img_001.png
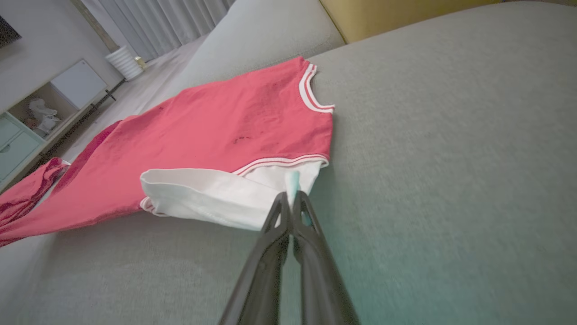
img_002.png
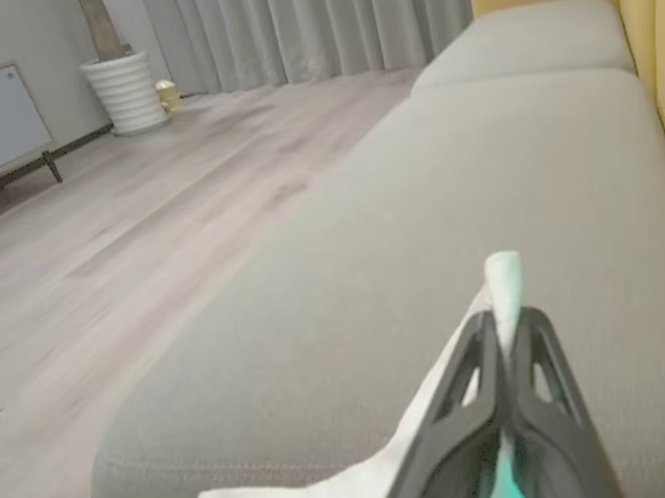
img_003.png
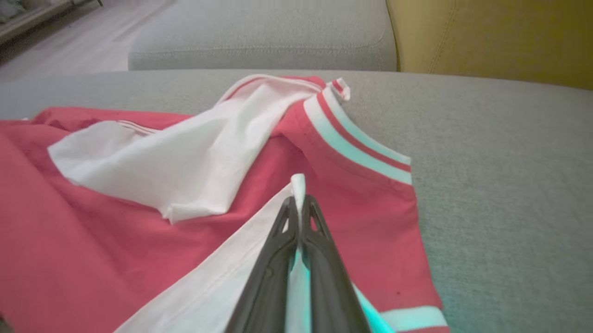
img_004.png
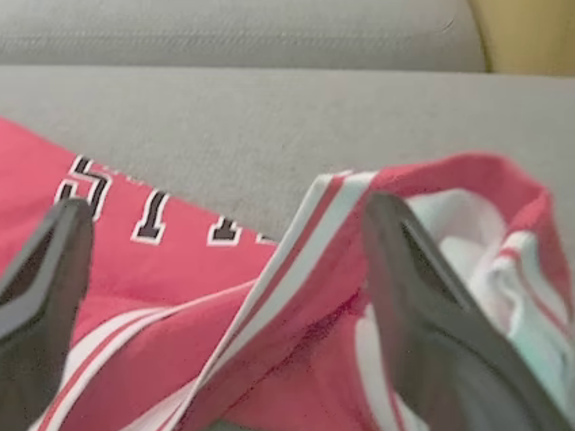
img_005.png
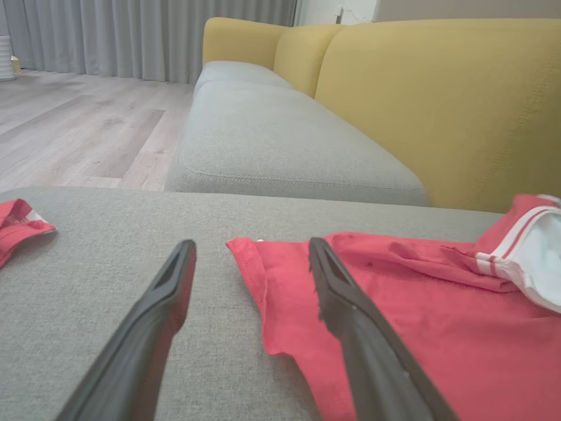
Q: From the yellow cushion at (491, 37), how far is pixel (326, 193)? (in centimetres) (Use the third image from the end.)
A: 34.7
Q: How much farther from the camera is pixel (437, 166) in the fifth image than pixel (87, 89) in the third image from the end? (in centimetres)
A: 41.3
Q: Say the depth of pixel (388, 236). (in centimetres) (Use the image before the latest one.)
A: 9.9
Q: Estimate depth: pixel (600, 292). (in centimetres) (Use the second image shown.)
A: 49.3
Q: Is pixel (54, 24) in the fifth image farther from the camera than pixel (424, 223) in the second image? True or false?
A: true
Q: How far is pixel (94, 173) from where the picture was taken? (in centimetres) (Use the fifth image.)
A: 112.3
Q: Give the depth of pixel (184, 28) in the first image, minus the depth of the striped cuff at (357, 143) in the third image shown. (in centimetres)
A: 316.9
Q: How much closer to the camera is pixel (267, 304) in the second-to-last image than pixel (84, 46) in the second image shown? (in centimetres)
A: 337.1
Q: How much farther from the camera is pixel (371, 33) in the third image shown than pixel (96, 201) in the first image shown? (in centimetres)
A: 13.4
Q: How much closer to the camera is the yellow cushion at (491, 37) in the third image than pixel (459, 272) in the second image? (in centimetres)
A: 28.6
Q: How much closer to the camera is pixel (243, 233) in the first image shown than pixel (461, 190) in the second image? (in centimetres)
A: 55.1
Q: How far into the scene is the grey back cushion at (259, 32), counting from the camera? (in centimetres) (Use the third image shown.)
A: 40.7
